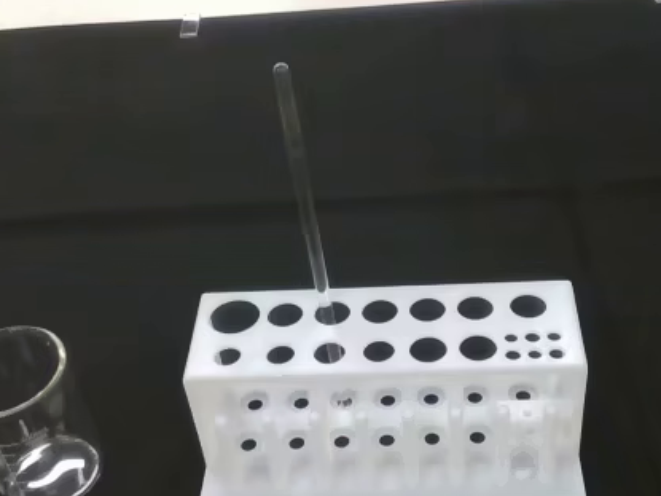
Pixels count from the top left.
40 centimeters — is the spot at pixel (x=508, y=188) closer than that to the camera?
No.
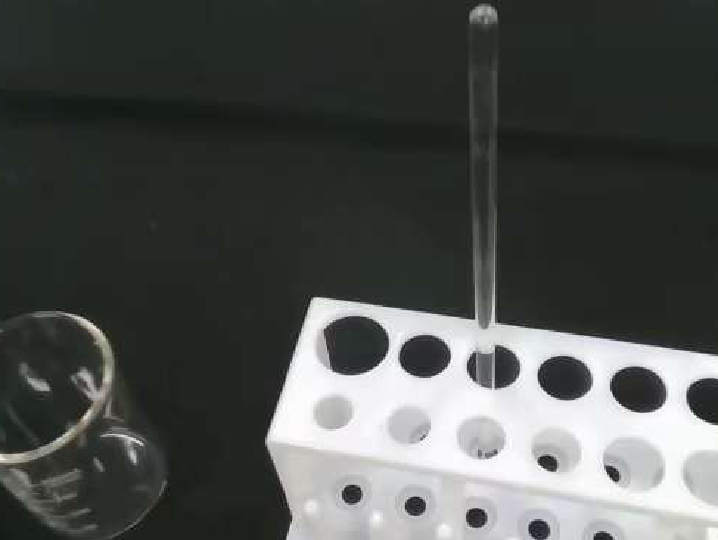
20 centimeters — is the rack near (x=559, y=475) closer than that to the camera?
No.
